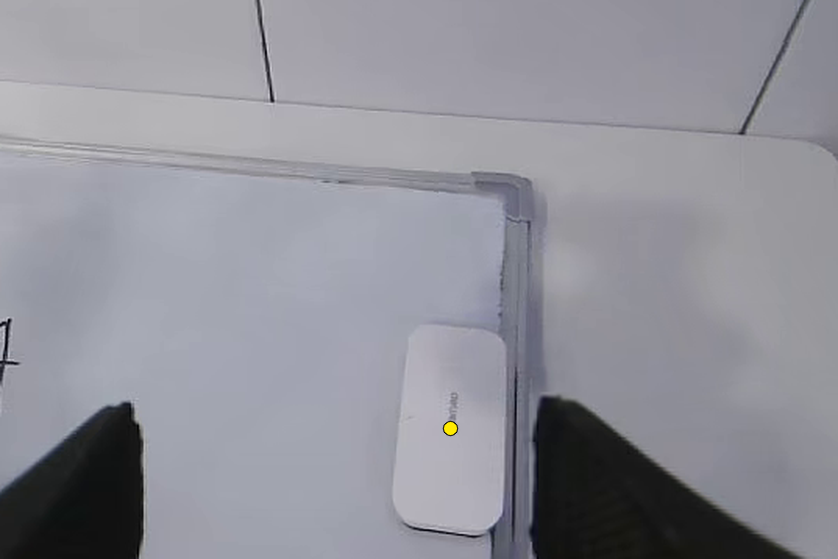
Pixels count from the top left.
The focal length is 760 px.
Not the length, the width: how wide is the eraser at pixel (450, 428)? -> 2.5 inches
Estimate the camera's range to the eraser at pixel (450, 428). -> 18.0 inches
